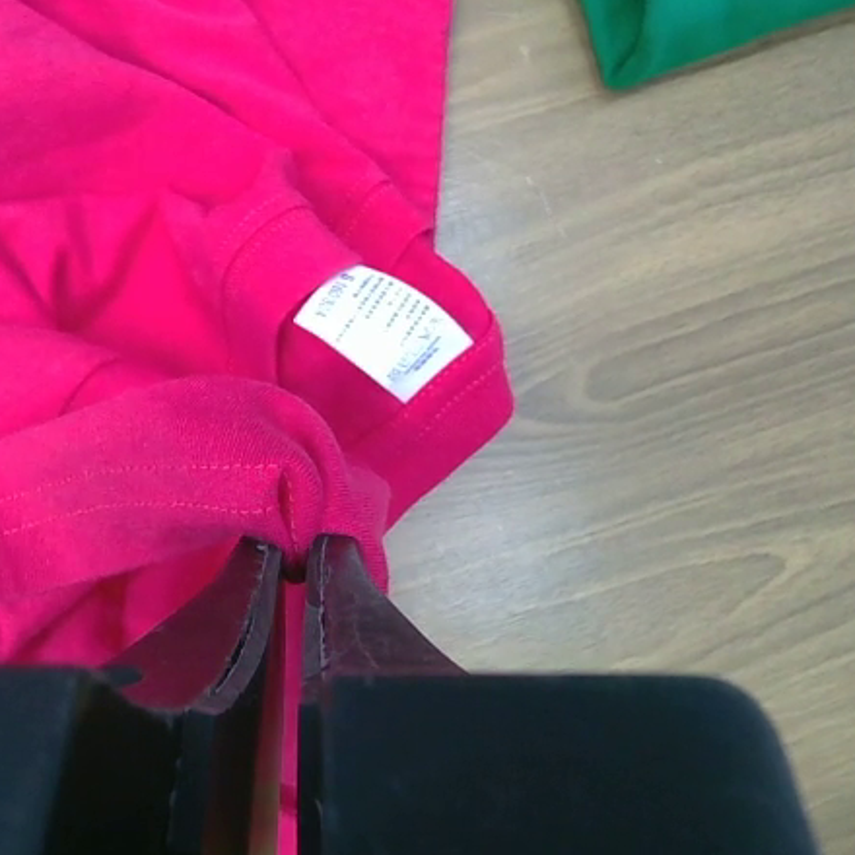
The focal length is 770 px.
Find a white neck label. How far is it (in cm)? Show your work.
Position in the image: (383, 331)
Endpoints: (325, 283), (442, 370)
Apparent span = √((442 − 325)² + (370 − 283)²) = 146 px
True span ≈ 3.7 cm
Depth = focal length × true span ÷ apparent span = 770 × 3.7 ÷ 146 = 19.5 cm
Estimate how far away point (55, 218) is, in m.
0.210
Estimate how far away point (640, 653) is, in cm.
25.1
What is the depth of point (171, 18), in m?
0.214
